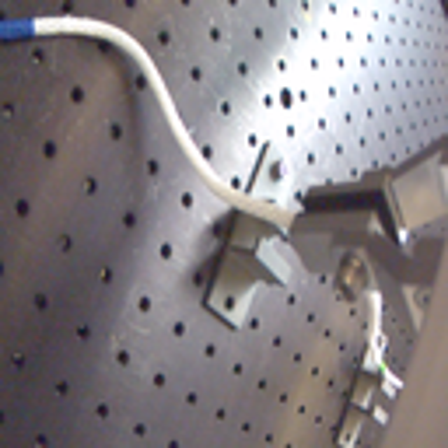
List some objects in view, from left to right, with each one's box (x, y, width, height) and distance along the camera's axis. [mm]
1. white cable: [35, 18, 259, 210]; 149 mm
2. gray metal bracket: [206, 147, 84, 182]; 212 mm

